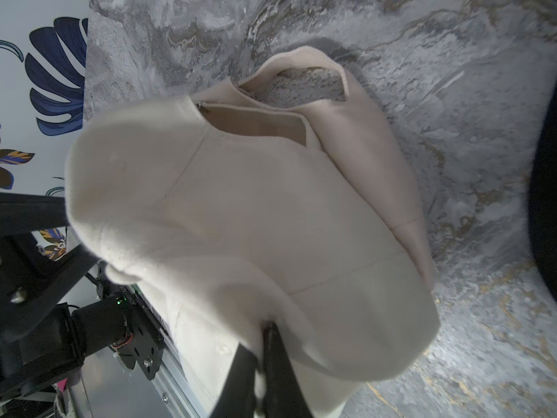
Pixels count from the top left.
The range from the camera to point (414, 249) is 13.8 cm.
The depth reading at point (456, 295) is 13.8 cm.
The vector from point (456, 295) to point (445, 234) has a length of 3.2 cm.
